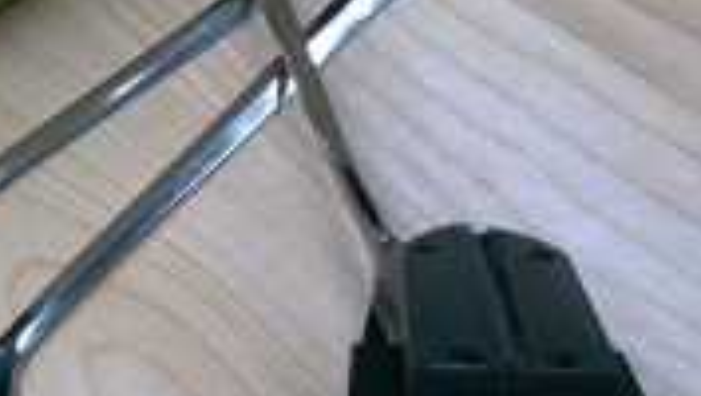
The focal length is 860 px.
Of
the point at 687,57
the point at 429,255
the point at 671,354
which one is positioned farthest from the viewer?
the point at 687,57

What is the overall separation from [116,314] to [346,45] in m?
0.065

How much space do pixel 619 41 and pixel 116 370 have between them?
0.346 ft

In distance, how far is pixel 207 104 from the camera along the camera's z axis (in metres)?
0.162

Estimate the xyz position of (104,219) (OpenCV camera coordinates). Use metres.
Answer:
(-0.042, 0.004, 0.152)

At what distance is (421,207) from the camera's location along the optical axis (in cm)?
14.5

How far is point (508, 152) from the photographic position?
0.149 m

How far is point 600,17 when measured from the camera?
16.2cm

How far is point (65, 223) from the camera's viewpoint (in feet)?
0.500

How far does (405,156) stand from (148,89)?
5.1 centimetres

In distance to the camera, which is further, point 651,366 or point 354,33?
point 354,33

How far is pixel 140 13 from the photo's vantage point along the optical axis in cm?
17.6

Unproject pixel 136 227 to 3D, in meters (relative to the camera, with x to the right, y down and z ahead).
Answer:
(-0.036, 0.005, 0.150)

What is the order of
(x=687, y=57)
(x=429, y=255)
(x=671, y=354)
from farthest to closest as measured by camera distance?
(x=687, y=57), (x=671, y=354), (x=429, y=255)

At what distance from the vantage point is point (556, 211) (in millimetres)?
142

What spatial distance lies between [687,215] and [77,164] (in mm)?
106

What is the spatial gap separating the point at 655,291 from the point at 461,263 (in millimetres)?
45

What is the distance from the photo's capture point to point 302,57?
16.4 cm

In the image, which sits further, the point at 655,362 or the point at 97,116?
the point at 97,116

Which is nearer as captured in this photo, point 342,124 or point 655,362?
point 655,362

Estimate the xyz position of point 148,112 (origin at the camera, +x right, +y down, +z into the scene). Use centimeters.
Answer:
(-3.7, -1.5, 16.3)

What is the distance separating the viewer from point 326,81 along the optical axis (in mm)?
161
